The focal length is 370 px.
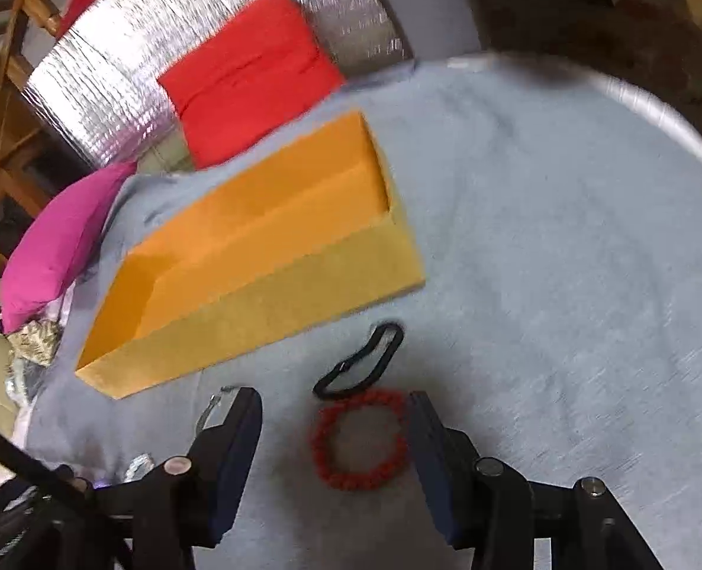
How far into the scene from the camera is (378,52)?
0.823m

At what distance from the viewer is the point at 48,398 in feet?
1.487

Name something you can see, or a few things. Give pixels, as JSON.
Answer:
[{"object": "red coral-bead bracelet", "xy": [360, 438]}, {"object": "silver bangle", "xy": [215, 408]}]

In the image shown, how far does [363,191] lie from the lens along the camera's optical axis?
0.341m

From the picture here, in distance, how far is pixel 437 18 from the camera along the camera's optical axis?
2.531ft

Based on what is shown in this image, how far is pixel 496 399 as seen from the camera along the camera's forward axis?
171 mm

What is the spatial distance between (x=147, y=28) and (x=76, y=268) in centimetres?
66.8

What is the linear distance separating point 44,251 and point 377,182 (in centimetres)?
62.0

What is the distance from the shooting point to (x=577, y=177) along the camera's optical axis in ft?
0.760

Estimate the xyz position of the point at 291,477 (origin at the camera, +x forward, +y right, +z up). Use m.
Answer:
(0.193, -0.034, -0.114)

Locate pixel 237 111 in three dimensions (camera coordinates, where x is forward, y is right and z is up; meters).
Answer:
(0.721, -0.248, 0.392)

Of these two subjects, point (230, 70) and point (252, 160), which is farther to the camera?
point (230, 70)

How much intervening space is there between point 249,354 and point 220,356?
0.084 ft

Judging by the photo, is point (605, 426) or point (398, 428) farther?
point (398, 428)

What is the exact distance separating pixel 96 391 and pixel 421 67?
704mm

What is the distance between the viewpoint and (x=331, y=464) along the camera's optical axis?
188 millimetres

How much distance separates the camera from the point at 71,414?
0.381 meters

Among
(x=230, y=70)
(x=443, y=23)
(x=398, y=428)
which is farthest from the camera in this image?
(x=443, y=23)
